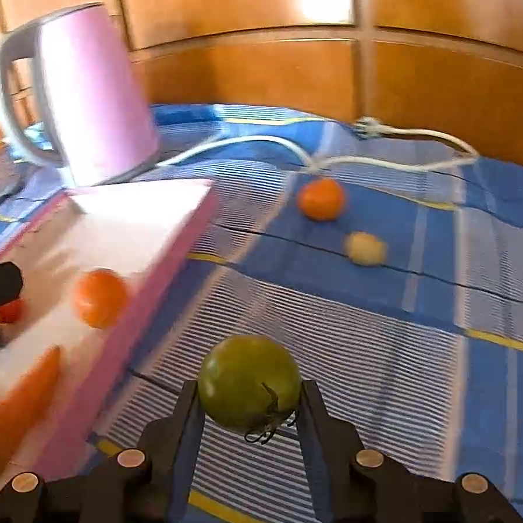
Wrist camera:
the green tomato near column 248, row 377 span across - 32 millimetres.
the carrot near column 2, row 427 → the smaller pale yellow round fruit near column 365, row 249 length - 259 millimetres.
